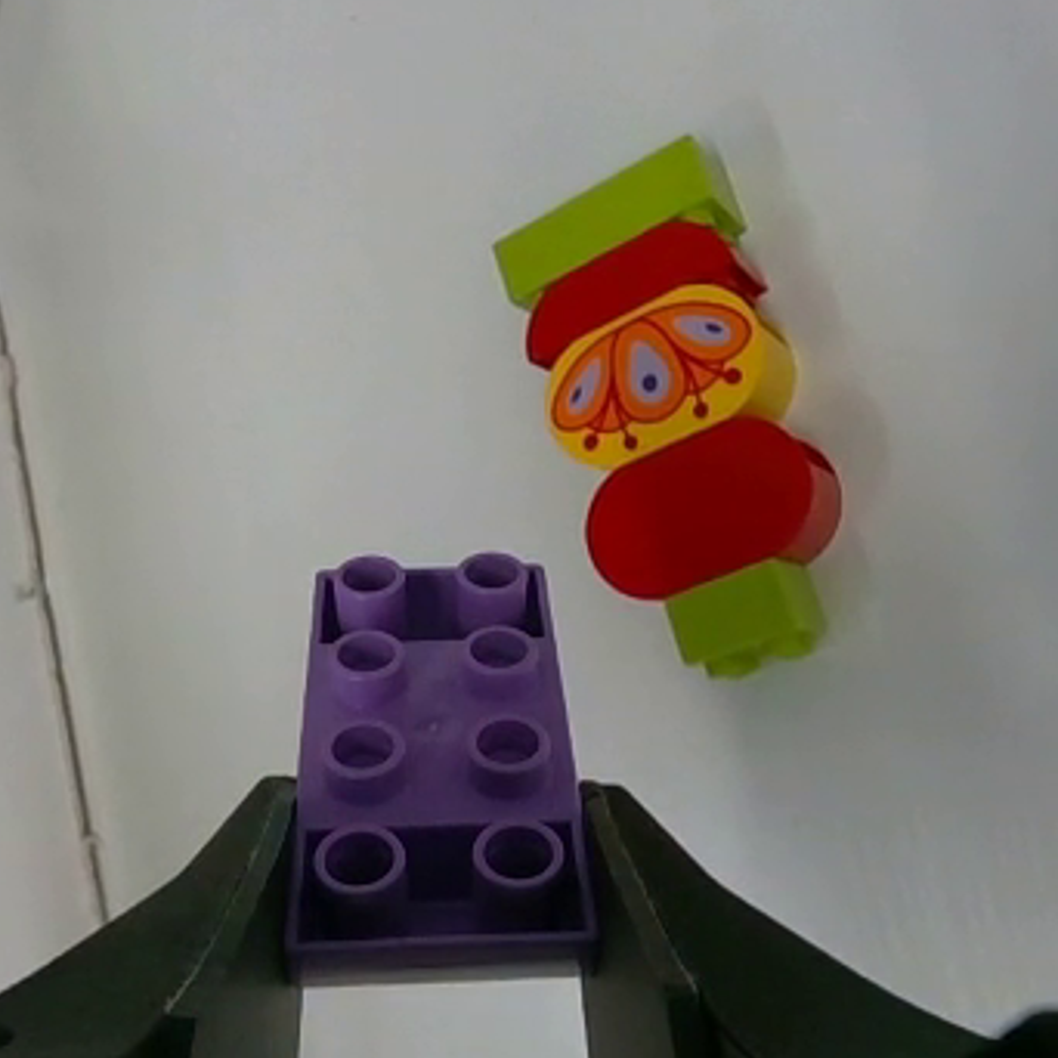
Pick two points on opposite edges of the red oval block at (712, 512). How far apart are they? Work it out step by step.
True size ~ 3.7 cm
Opposite edges: (693, 436), (729, 574)
Size in pixels = sqrt((729 - 693)**2 + (574 - 436)**2) = 143 px
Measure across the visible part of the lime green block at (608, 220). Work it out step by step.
True size ~ 6.7 cm
Opposite edges: (495, 258), (727, 182)
Size in pixels = sqrt((727 - 495)**2 + (258 - 182)**2) = 244 px
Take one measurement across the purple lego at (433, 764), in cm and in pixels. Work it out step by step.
True size ~ 3.1 cm
Opposite edges: (303, 768), (575, 761)
Size in pixels = sqrt((575 - 303)**2 + (768 - 761)**2) = 272 px
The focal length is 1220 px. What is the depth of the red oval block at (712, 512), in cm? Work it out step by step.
Distance from the camera = focal length * true size / size in pixels = 1220 * 3.7 / 143 = 31.6 cm
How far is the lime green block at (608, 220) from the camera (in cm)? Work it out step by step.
Distance from the camera = focal length * true size / size in pixels = 1220 * 6.7 / 244 = 33.5 cm
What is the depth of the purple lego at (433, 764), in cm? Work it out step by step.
Distance from the camera = focal length * true size / size in pixels = 1220 * 3.1 / 272 = 13.9 cm
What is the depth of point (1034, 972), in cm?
30.1
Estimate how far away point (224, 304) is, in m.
0.440
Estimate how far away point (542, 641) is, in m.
0.153
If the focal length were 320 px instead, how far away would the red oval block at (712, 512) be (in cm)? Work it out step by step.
Distance from the camera = focal length * true size / size in pixels = 320 * 3.7 / 143 = 8.3 cm
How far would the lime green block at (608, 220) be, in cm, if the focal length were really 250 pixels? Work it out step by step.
Distance from the camera = focal length * true size / size in pixels = 250 * 6.7 / 244 = 6.9 cm
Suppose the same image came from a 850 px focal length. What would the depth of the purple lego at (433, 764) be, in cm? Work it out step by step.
Distance from the camera = focal length * true size / size in pixels = 850 * 3.1 / 272 = 9.7 cm
